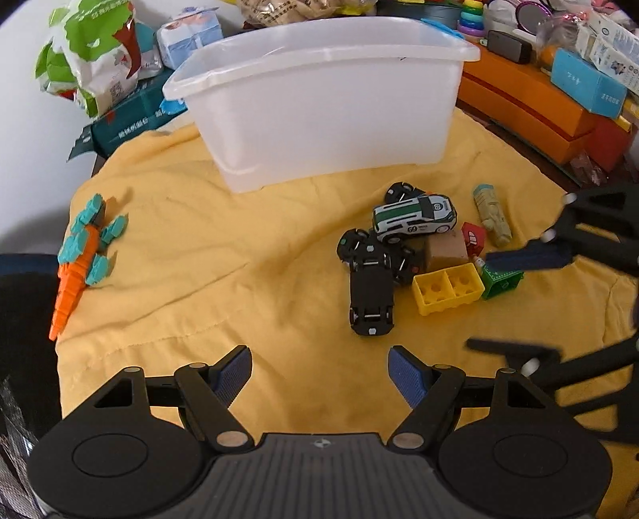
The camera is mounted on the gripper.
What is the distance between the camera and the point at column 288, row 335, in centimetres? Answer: Roughly 20.7 centimetres from the viewpoint.
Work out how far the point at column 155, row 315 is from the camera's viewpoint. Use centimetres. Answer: It's roughly 22.1 centimetres from the lens.
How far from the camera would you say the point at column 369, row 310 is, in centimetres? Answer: Looks like 19.3 centimetres.
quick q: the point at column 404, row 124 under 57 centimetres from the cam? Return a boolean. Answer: true
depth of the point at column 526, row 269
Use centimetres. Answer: It's roughly 14.3 centimetres from the lens.
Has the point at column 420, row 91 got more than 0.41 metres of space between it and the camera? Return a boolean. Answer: false
